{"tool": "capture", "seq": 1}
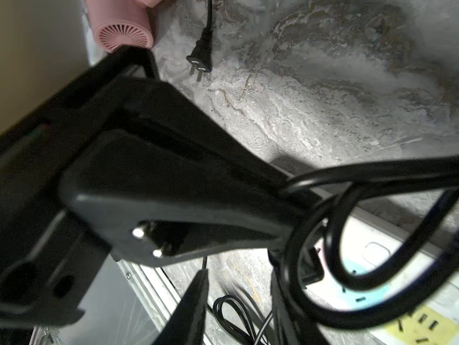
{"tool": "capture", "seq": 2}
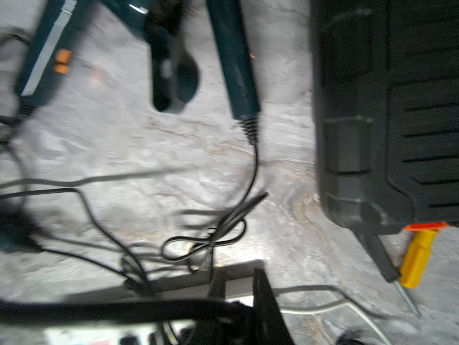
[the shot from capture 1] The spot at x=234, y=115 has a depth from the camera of 224 mm.
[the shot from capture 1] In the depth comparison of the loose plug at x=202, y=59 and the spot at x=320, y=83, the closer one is the spot at x=320, y=83.
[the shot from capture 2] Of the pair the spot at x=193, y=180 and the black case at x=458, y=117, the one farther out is the spot at x=193, y=180.
